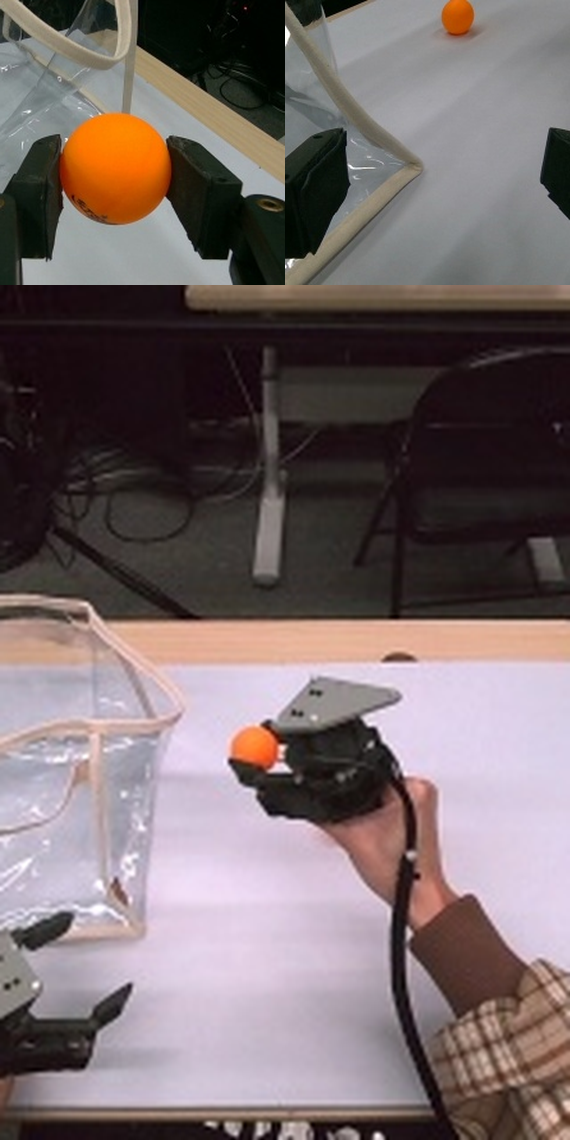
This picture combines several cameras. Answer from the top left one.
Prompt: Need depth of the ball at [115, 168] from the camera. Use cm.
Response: About 7.2 centimeters

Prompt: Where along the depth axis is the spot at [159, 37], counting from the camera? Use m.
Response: About 1.637 meters

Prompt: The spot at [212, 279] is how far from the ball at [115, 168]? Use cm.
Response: About 22.9 centimeters

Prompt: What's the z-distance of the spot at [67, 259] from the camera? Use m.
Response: About 0.234 meters

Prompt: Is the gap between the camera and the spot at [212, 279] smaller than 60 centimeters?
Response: Yes

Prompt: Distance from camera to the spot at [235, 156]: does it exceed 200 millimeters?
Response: Yes

